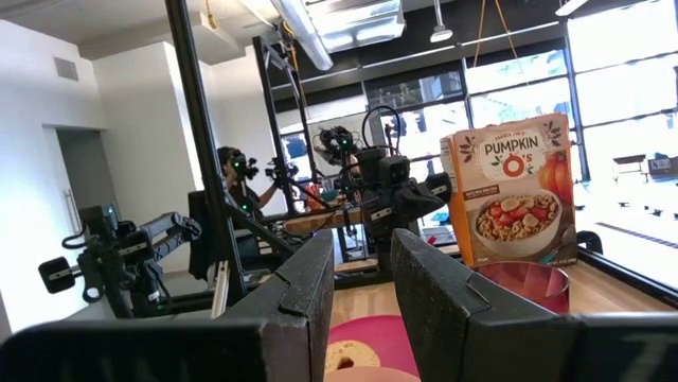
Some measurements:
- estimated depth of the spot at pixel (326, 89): 4.8 meters
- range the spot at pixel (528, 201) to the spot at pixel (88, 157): 4.6 meters
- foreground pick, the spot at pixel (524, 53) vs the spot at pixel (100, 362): the spot at pixel (100, 362)
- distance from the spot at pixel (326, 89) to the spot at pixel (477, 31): 2.1 meters
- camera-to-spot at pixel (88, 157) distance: 4.0 meters
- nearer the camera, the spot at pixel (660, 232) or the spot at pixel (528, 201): the spot at pixel (528, 201)
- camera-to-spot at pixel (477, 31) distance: 4.4 meters
